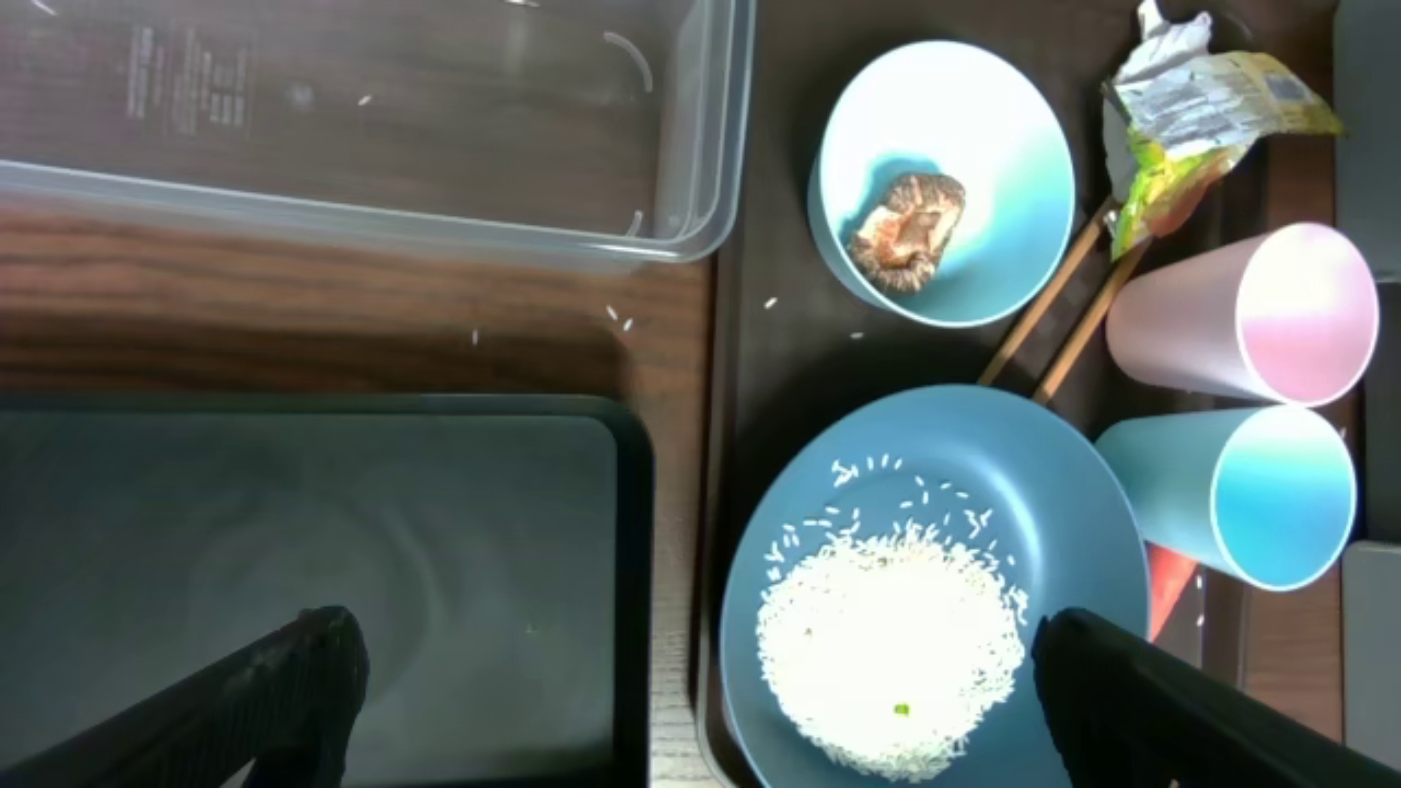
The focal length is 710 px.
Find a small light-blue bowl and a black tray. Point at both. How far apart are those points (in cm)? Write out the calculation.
Small light-blue bowl: at (942, 110), depth ≈ 32.5 cm
Black tray: at (211, 513), depth ≈ 27.7 cm
Gap across the image ≈ 35.1 cm
Depth gap = 32.5 − 27.7 = 4.8 cm
Total distance = √(gap across the image² + depth gap²) = √(35.1² + 4.8²) = 35.4 cm
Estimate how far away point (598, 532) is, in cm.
31.2
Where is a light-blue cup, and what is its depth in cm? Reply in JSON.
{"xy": [1237, 480], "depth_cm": 32.8}
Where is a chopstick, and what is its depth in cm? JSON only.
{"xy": [1086, 239], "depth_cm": 36.1}
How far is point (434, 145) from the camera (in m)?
0.295
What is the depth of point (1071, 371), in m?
0.364
